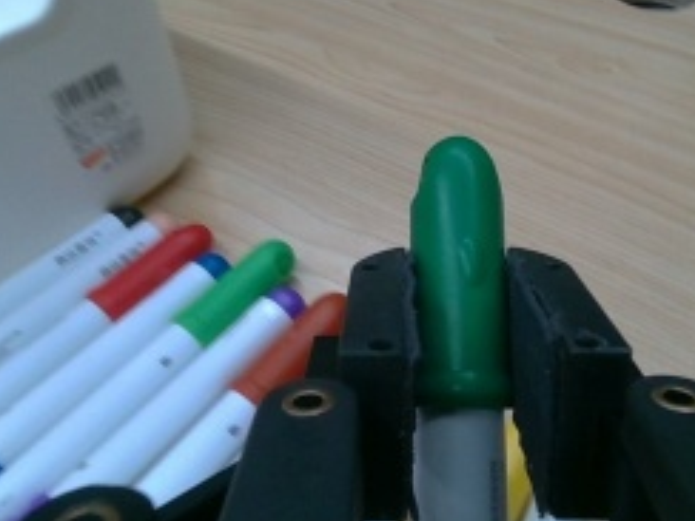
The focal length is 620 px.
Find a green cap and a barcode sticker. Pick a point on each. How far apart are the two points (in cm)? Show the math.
Green cap: pixel (457, 271), depth: about 9.6 cm
Barcode sticker: pixel (101, 115), depth: about 21.3 cm
Difference across the image: about 12.4 cm
Depth difference = 21.3 - 9.6 = 11.7 cm
Total distance = sqrt(difference across the image^2 + depth difference^2) = sqrt(12.4^2 + 11.7^2) = 17.0 cm
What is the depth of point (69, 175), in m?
0.215
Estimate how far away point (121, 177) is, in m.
0.232
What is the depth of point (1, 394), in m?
0.183
